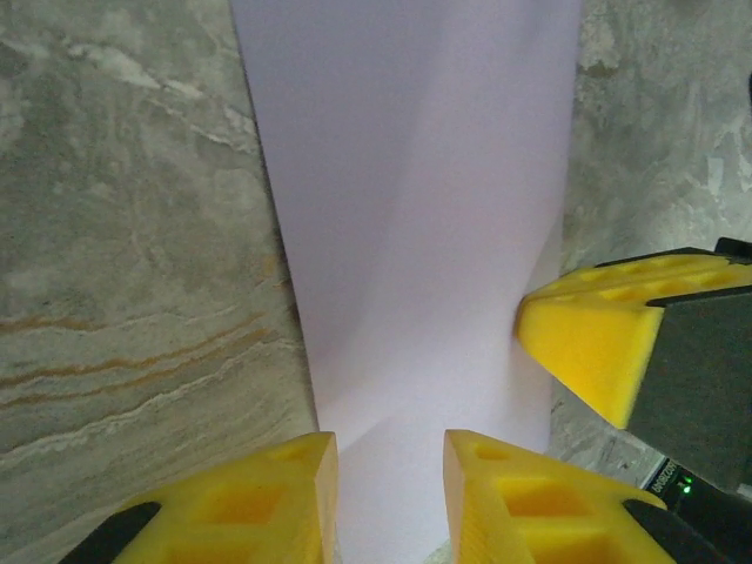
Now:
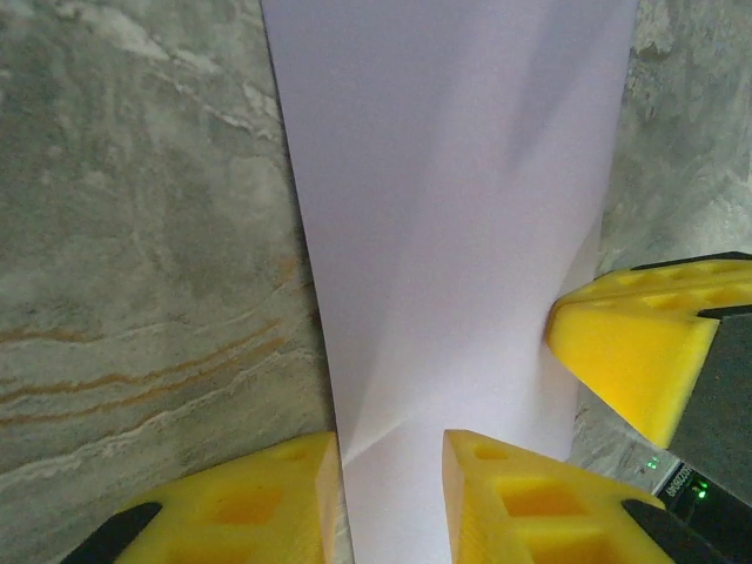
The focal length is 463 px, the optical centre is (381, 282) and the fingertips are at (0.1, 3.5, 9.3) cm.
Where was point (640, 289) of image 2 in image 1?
[601, 284]
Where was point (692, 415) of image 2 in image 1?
[645, 396]
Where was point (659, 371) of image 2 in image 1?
[615, 357]
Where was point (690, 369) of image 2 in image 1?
[642, 354]
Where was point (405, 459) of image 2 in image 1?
[387, 452]
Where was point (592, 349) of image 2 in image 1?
[558, 341]
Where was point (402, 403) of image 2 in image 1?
[382, 396]
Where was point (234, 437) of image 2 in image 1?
[223, 419]
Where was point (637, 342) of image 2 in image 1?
[596, 332]
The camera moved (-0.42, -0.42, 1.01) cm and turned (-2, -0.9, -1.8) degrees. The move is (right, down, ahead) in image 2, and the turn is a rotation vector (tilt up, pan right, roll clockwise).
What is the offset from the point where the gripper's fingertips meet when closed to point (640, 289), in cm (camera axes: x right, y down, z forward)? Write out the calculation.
Match in image 1: (601, 284)
Lens distortion: small
Without the rotation = (601, 284) rotated by (2, 0.9, 1.8) degrees = (610, 275)
Parallax in x = 610 - 640 = -30 px
Pixels from centre = 610 - 381 = 229 px
Depth = (focal length * move right - pixels from centre * move ahead) / parallax = (463 * (-0.42) - 229 * 1.01) / (-30) = (-194.46 - 231.29) / (-30) = -425.75 / (-30) = 14.2 cm
Right of the camera = (x - centre x) * depth / focal length = (640 - 381) * 14.2 / 463 = 7.9 cm
Down from the camera = (y - centre y) * depth / focal length = (289 - 282) * 14.2 / 463 = 0.2 cm
From the fingertips = (right, down, depth) - fingertips = (7.9, 0.2, 14.2) - (0.1, 3.5, 9.3) = (7.8, -3.3, 4.9) cm
Is that point where the fingertips would close? no
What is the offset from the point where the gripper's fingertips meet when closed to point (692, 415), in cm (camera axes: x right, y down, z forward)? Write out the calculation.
Match in image 1: (645, 396)
Lens distortion: small
Without the rotation = (645, 396) rotated by (2, 0.9, 1.8) degrees = (649, 388)
Parallax in x = 649 - 692 = -43 px
Pixels from centre = 649 - 381 = 268 px
Depth = (focal length * move right - pixels from centre * move ahead) / parallax = (463 * (-0.42) - 268 * 1.01) / (-43) = (-194.46 - 270.68) / (-43) = -465.14 / (-43) = 10.8 cm
Right of the camera = (x - centre x) * depth / focal length = (692 - 381) * 10.8 / 463 = 7.3 cm
Down from the camera = (y - centre y) * depth / focal length = (415 - 282) * 10.8 / 463 = 3.1 cm
From the fingertips = (right, down, depth) - fingertips = (7.3, 3.1, 10.8) - (0.1, 3.5, 9.3) = (7.2, -0.4, 1.5) cm
Is that point where the fingertips would close? no
